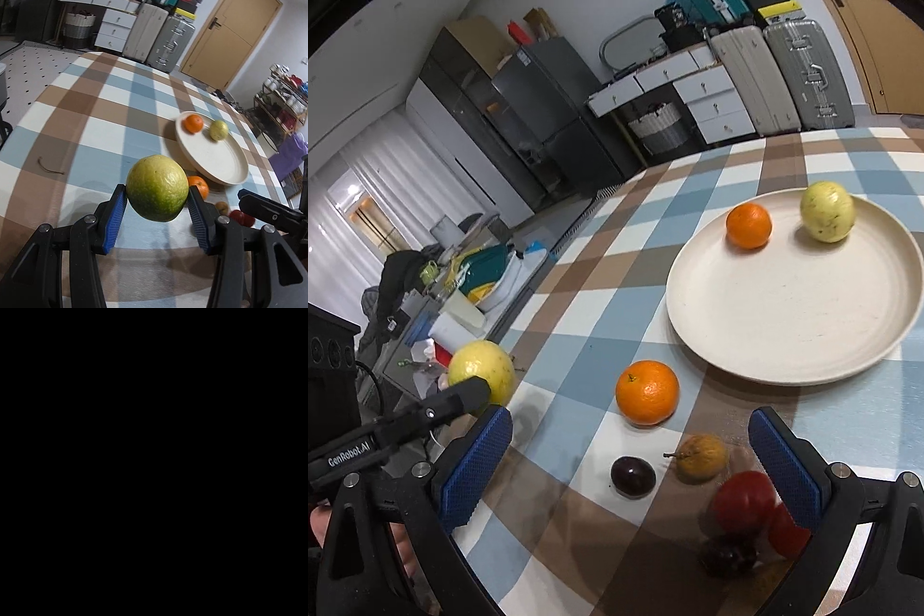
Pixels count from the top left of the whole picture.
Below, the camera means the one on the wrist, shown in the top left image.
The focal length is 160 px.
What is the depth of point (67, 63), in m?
1.279
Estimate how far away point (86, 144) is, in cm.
23.3
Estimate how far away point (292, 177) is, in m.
1.233
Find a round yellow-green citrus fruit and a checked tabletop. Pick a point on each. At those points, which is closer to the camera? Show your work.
Round yellow-green citrus fruit: at (157, 188), depth ~ 10.2 cm
Checked tabletop: at (88, 130), depth ~ 25.4 cm
Depths: 10.2 < 25.4
Answer: round yellow-green citrus fruit
